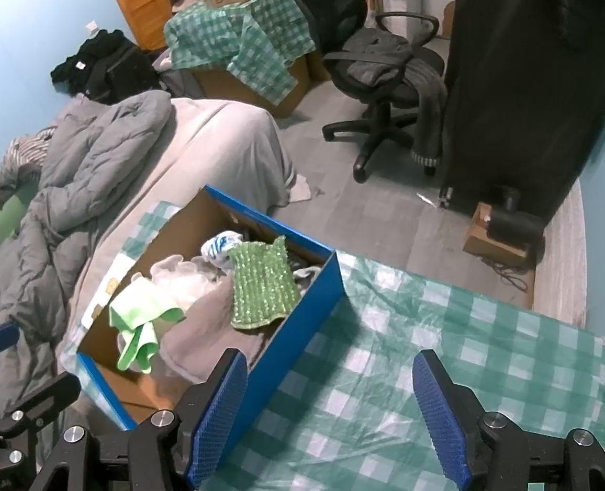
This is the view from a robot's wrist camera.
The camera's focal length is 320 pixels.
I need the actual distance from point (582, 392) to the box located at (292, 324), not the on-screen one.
39.4 cm
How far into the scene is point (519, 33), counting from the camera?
53.6 cm
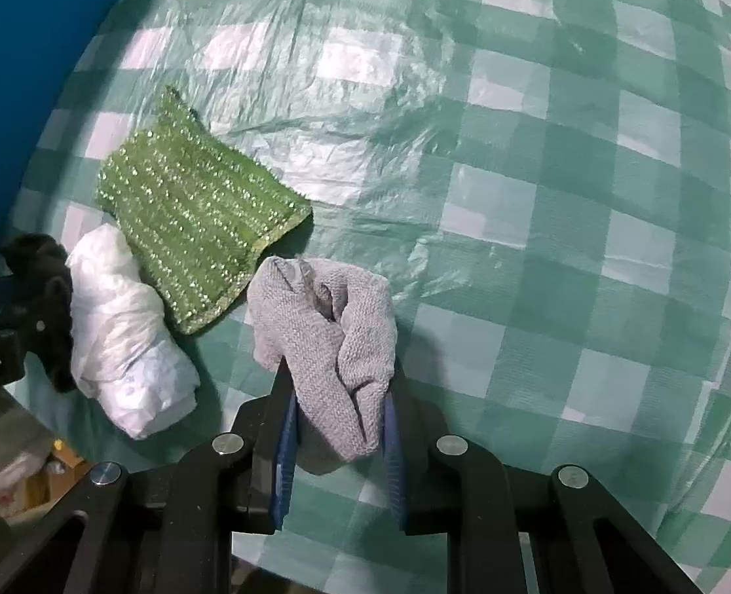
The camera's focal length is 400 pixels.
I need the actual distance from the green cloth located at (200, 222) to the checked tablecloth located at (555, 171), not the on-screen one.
14.8 cm
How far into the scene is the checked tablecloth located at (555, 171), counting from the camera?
14.6 cm
